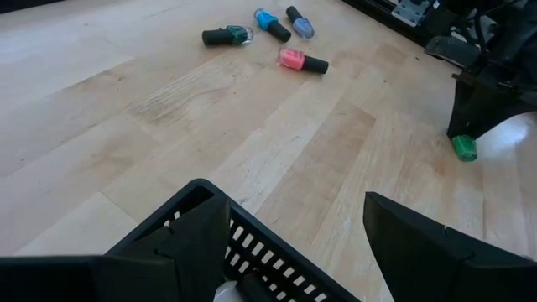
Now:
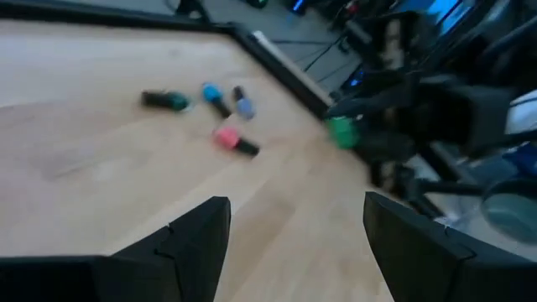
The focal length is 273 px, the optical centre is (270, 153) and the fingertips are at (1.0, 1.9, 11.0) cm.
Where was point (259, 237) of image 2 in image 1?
[346, 149]
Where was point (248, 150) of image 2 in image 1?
[316, 69]
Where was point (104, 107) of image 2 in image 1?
[172, 56]
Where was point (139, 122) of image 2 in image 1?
[206, 64]
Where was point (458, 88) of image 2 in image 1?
out of view
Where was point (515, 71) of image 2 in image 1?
out of view
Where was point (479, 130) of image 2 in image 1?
out of view
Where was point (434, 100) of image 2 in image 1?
out of view
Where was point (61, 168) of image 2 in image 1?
[151, 117]
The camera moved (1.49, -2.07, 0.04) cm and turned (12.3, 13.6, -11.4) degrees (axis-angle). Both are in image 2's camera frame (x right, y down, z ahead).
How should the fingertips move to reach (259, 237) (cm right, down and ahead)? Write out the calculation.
In image 1: (346, 149)
Lens distortion: small
With the camera's turn undone = (346, 149) rotated by (-12.3, -13.6, 11.4) degrees = (274, 216)
Shift in y = 216 - 237 = -21 px
Pixels from centre = 216 - 153 = 63 px
Depth = (focal length × move down - pixels from centre × move ahead) / shift = (273 × (-2.07) - 63 × 0.04) / (-21) = (-565.11 - 2.52) / (-21) = -567.63 / (-21) = 27.0 cm
Right of the camera = (x - centre x) × depth / focal length = (259 - 270) × 27.0 / 273 = -1.1 cm
Down from the camera = (y - centre y) × depth / focal length = (237 - 153) × 27.0 / 273 = 8.3 cm
Offset = (right, down, depth) - fingertips = (-1.1, 8.3, 27.0) - (1.0, 1.9, 11.0) = (-2.1, 6.4, 16.0) cm
Between the fingers? no
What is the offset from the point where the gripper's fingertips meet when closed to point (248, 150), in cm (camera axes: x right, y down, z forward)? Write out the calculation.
In image 1: (316, 69)
Lens distortion: small, but the parallax is too slight for a reliable depth
Depth ≈ 34.6 cm
Right of the camera = (x - centre x) × depth / focal length = (248 - 270) × 34.6 / 273 = -2.8 cm
Down from the camera = (y - centre y) × depth / focal length = (150 - 153) × 34.6 / 273 = -0.4 cm
Offset = (right, down, depth) - fingertips = (-2.8, -0.4, 34.6) - (1.0, 1.9, 11.0) = (-3.8, -2.3, 23.6) cm
Between the fingers? no
